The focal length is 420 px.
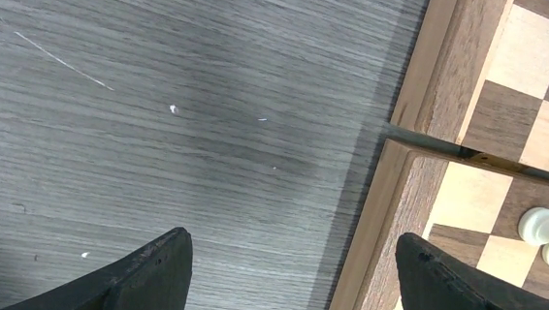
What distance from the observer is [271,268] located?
195mm

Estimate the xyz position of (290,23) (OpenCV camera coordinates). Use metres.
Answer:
(0.007, -0.052, 0.173)

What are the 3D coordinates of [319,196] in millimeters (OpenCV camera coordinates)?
(21, 19, 191)

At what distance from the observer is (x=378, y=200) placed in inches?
7.13

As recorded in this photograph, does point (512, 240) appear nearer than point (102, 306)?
No

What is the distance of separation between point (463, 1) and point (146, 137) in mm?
133

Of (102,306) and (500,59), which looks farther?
(500,59)

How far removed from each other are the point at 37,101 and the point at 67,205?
4.2cm

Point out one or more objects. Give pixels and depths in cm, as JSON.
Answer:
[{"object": "board", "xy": [432, 77], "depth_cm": 16.4}]

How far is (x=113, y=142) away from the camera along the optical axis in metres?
0.17

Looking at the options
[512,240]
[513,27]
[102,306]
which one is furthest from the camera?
[512,240]

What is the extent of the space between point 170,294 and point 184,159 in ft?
0.22

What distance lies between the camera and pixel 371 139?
189mm

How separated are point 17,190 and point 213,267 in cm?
8.5

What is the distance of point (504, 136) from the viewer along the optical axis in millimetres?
171

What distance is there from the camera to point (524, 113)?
170mm

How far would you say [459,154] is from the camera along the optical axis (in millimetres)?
193

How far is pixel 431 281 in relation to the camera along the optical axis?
0.10 metres
